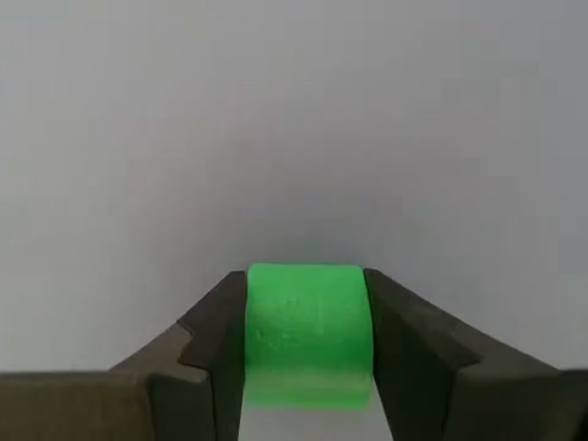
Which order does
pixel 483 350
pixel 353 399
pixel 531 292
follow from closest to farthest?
pixel 483 350 < pixel 353 399 < pixel 531 292

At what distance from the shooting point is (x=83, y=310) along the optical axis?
0.361 ft

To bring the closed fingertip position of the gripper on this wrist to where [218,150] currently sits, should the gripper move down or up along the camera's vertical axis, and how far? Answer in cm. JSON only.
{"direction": "up", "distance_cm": 4.0}

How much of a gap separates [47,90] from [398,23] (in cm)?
9.8

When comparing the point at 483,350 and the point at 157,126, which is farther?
the point at 157,126

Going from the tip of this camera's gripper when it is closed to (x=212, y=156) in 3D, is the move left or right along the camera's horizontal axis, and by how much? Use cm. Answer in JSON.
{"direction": "left", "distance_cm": 2.5}

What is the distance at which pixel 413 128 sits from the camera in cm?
11.1

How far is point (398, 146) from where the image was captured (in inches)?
4.38

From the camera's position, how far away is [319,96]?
4.30 inches

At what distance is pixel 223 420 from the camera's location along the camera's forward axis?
2.83 inches

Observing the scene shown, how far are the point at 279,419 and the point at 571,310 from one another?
0.292 feet

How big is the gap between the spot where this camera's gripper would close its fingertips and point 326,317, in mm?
18

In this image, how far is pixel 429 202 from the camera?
113 mm

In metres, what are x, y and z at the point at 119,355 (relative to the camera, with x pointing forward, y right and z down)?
(0.112, -0.051, 0.039)

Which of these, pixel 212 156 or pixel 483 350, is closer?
pixel 483 350

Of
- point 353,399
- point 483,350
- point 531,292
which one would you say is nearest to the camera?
point 483,350

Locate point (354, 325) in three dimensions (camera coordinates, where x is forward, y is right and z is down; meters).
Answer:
(0.092, 0.014, 0.024)

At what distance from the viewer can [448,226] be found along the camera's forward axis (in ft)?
0.372

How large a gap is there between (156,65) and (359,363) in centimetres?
9.3

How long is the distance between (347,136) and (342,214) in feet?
0.071

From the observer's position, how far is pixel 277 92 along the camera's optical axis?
109 mm

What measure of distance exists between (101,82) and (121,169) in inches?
0.96

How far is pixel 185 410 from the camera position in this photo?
0.050m

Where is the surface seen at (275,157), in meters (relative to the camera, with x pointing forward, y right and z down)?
(0.110, -0.005, -0.017)

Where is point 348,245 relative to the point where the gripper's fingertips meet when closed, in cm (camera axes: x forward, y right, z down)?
(0.3, 1.2, -1.3)
